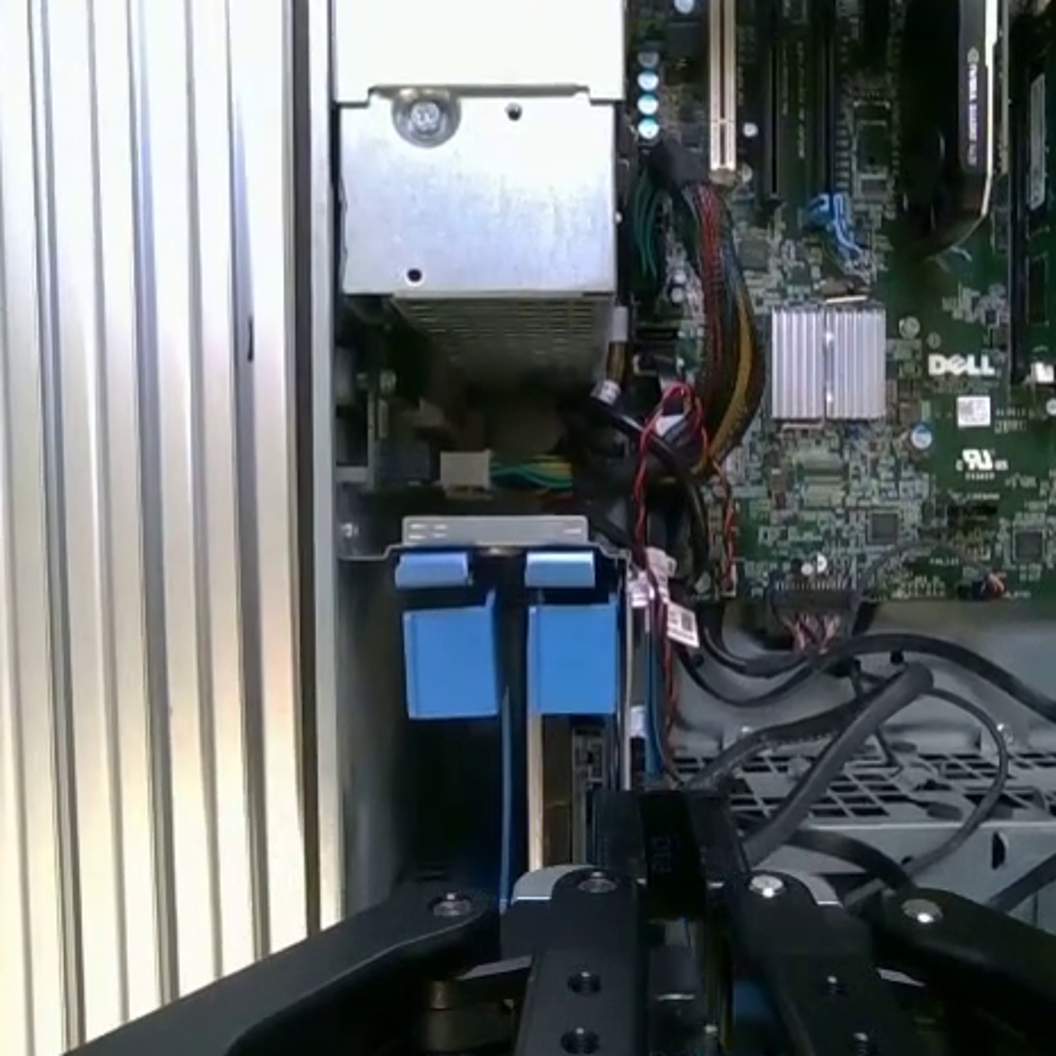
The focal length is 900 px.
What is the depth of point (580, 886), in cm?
10.6
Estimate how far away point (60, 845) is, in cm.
36.1
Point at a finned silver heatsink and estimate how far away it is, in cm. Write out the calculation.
Position in the image: (830, 346)
Endpoints: (825, 305), (828, 419)
Size in the image = √((828 - 825)² + (419 - 305)²) = 114 px
Real size ≈ 4.3 cm
Depth = focal length · real size / size in the image = 900 · 4.3 / 114 = 33.9 cm
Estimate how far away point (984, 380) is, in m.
0.351
